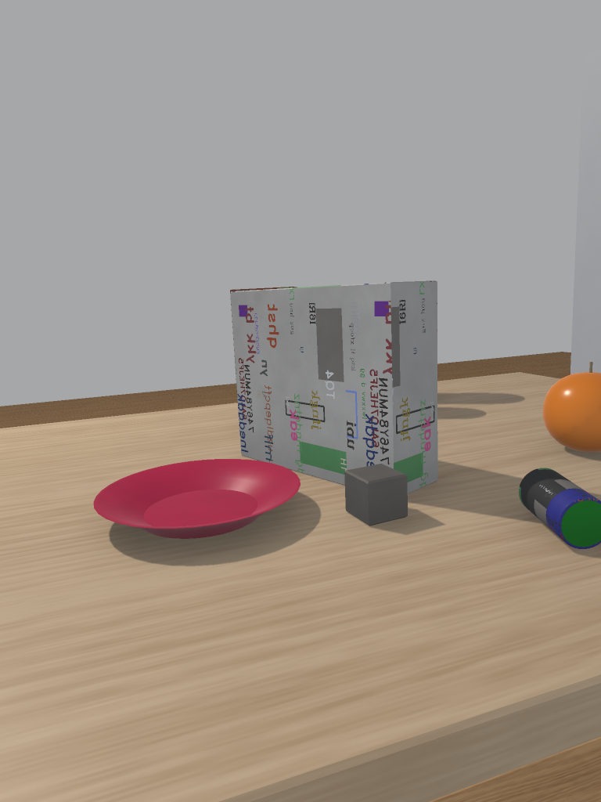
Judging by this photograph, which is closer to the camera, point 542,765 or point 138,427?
point 138,427

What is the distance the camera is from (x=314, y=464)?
508 mm

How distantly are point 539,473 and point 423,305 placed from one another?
15.0 centimetres

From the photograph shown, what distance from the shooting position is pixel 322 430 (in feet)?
1.617

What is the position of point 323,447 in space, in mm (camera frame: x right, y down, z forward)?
(20, 40, 496)

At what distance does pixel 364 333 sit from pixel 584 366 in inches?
31.38

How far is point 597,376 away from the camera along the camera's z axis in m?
0.527

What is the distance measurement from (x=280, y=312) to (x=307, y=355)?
49mm

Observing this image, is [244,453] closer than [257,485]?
No

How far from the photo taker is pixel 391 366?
42.6cm

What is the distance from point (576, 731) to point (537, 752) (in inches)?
0.79

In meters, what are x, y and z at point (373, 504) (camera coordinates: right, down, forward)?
(0.051, 0.072, 0.396)

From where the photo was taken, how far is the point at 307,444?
20.09 inches

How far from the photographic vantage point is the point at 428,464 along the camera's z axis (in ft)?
1.549

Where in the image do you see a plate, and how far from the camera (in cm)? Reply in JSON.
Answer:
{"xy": [197, 496], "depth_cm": 46.2}

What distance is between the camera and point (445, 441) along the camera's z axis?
60.8 centimetres

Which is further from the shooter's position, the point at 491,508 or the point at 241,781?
the point at 491,508

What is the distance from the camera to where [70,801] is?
0.190 metres

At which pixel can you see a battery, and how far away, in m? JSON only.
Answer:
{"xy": [563, 507], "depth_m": 0.347}
